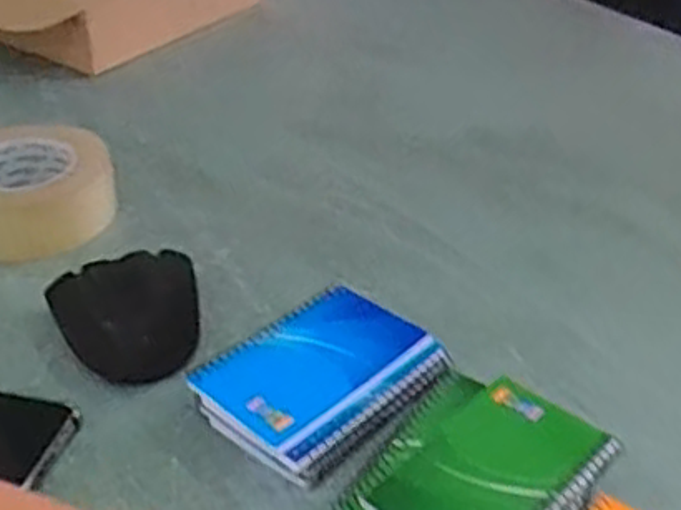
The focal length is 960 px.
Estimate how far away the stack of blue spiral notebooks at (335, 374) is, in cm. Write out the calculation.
Endpoints: (241, 448), (396, 314)
True size ~ 12.5 cm
Apparent size = sqrt((396 - 241)**2 + (448 - 314)**2) = 205 px
Depth = focal length * true size / apparent size = 960 * 12.5 / 205 = 58.5 cm
